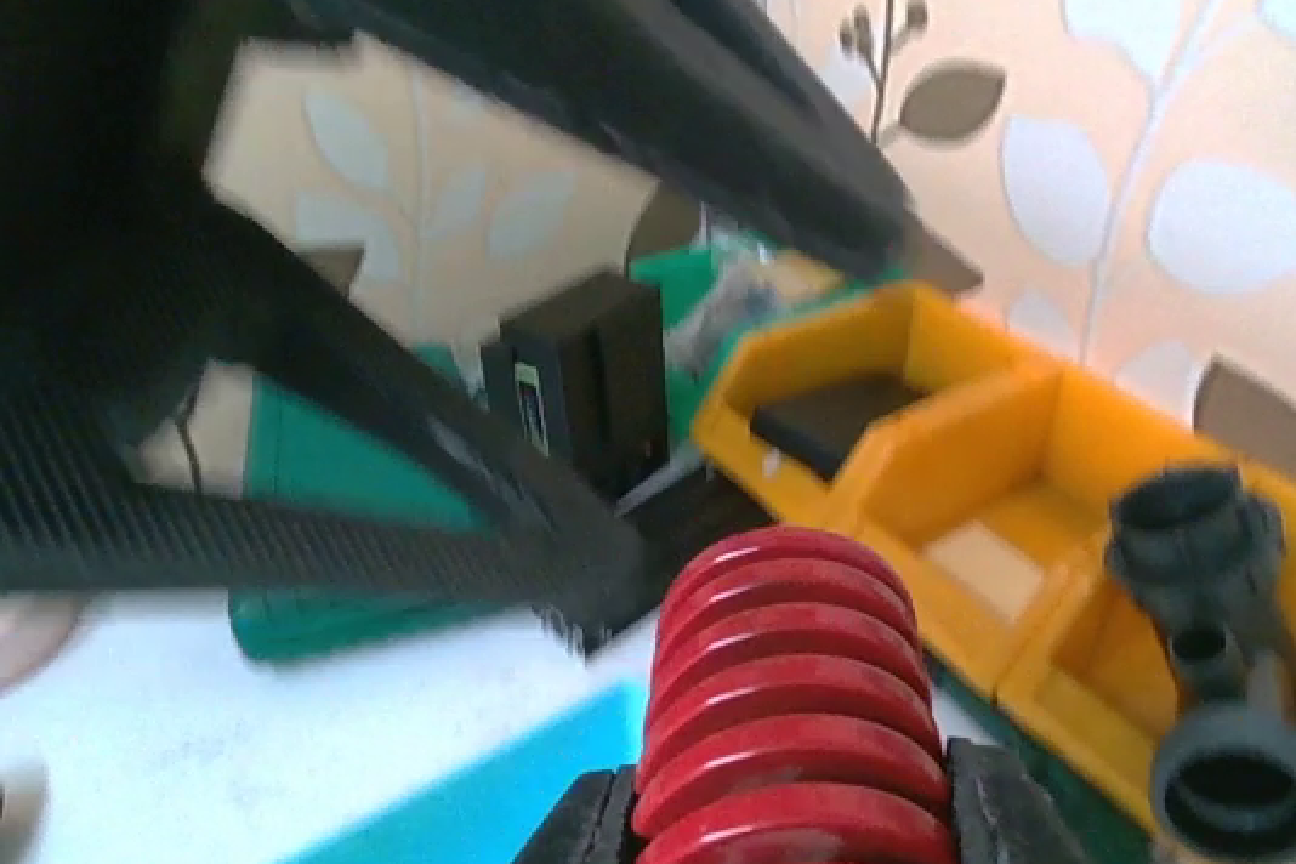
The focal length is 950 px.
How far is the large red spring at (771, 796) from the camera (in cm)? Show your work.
Actual span: about 2.7 cm
Opposite edges: (639, 796), (947, 796)
Span in pixels = 947 - 639 = 308 px
Depth = focal length * actual span / span in pixels = 950 * 2.7 / 308 = 8.3 cm
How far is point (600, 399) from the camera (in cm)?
50.3
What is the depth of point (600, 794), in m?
0.082
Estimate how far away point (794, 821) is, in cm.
7.5
